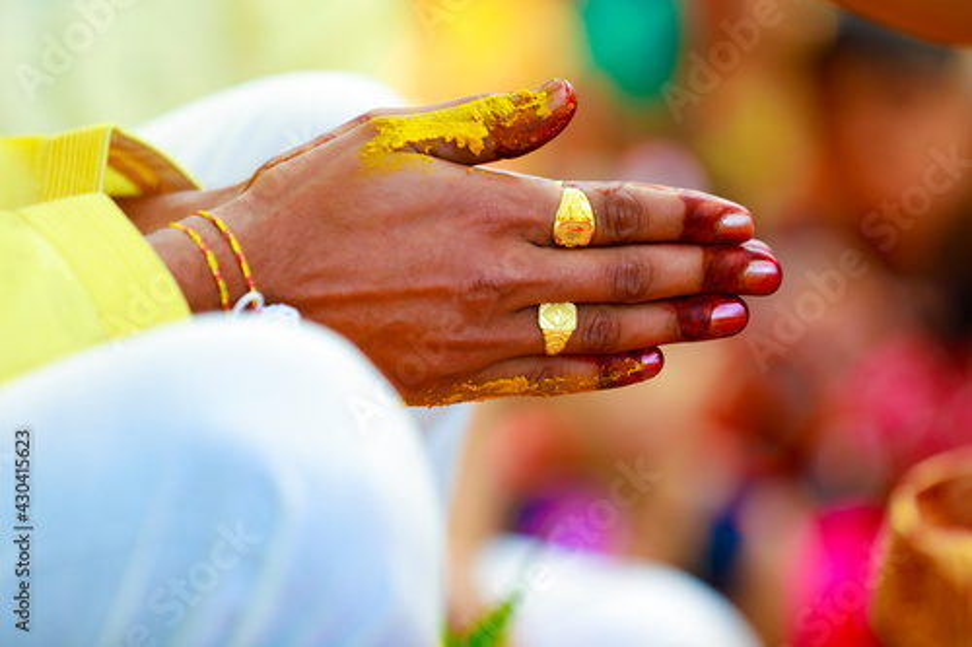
### What's the depth of the surface at (207, 383) in this frame? Write numbers in words.
forty centimetres

### In this picture, how far from the camera is the surface at (53, 519)? Write numbers in words.
thirty-nine centimetres

### Would you say the orange thread bracelet seen at (234, 247) is behind the surface at (315, 434), depth-wise, from the camera's view?
yes

### Depth of the surface at (296, 408) from the viewer? Write numbers in words.
forty centimetres

### distance from camera to the gold ring seen at (574, 220)? Write numbers in words.
fifty-two centimetres

### Please give distance of the gold ring seen at (574, 220) from the surface at (296, 408). Write numbers in words.
fifteen centimetres

